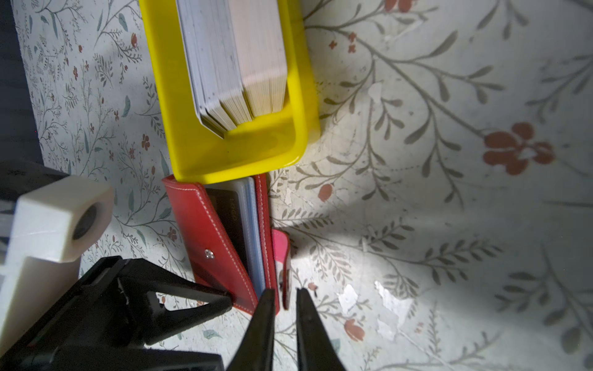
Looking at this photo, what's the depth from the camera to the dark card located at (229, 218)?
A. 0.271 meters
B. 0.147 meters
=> B
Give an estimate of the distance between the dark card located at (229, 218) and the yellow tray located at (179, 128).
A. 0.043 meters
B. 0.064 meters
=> B
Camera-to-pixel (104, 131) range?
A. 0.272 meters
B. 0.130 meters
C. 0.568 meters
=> A
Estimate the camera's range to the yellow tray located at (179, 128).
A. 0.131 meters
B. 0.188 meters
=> A
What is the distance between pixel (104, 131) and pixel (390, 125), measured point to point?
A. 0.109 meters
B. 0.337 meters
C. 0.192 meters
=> B
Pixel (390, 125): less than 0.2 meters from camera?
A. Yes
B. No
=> A
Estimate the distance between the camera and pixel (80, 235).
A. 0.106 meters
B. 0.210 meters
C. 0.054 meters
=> A
